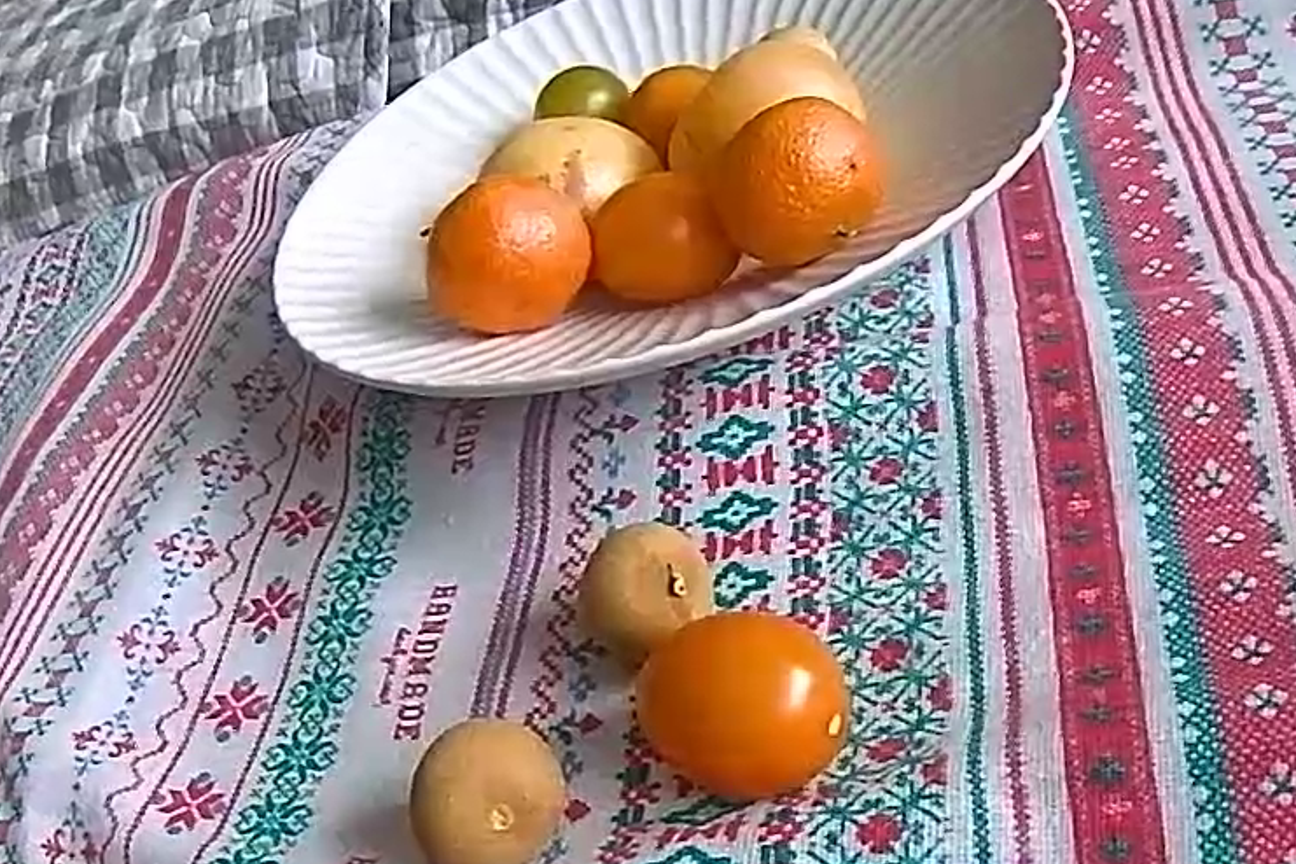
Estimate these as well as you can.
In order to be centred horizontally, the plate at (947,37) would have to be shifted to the left.
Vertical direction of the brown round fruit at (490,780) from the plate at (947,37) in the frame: down
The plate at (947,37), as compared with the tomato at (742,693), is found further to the right in the image.
